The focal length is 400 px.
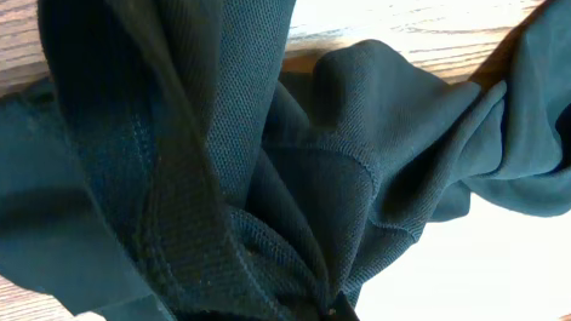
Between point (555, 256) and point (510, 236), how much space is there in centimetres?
7.6

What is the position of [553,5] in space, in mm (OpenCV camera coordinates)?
(187, -108, 259)

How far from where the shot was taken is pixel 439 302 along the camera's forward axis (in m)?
0.366

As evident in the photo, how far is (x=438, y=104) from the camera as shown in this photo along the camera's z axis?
0.243 metres

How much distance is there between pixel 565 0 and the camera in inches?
10.16

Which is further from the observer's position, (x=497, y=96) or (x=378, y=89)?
(x=497, y=96)

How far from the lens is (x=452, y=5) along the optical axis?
9.76 inches

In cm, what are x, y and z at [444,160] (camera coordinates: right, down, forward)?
(10.4, 0.0, 24.9)

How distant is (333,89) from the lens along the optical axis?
0.745ft

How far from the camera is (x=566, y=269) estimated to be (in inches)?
15.47

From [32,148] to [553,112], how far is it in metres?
0.354

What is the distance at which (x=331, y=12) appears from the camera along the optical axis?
23.4cm

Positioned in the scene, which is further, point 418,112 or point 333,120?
point 418,112

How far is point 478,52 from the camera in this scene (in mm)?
266

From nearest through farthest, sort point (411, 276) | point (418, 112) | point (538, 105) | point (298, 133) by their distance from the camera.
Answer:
point (298, 133) → point (418, 112) → point (538, 105) → point (411, 276)

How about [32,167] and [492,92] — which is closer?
[32,167]

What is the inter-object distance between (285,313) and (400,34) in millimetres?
218

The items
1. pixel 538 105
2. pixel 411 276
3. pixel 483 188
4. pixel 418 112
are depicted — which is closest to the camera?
pixel 418 112

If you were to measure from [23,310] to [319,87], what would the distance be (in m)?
0.243

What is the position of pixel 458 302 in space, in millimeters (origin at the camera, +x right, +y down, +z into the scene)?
(171, 140, 373)

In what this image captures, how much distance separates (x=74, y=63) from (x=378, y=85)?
0.172m

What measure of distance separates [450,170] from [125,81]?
214 mm

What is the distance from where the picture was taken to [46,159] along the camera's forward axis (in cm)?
22.8
